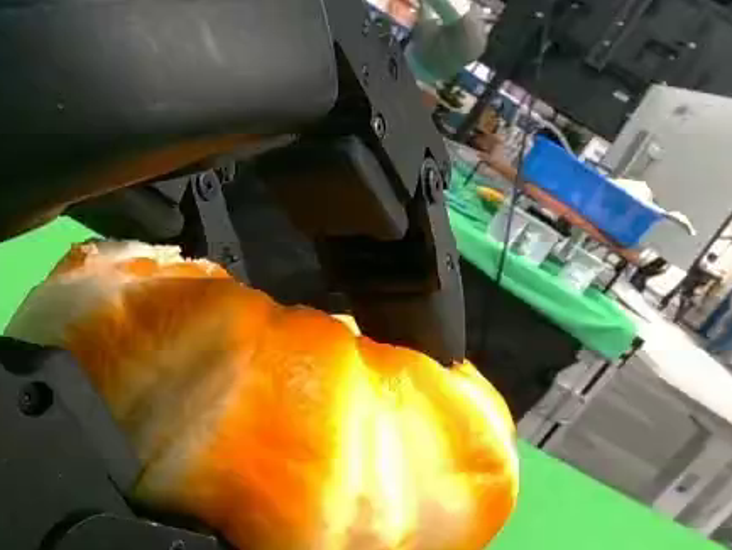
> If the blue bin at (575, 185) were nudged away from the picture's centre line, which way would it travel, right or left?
Right
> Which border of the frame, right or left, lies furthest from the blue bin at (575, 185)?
Left
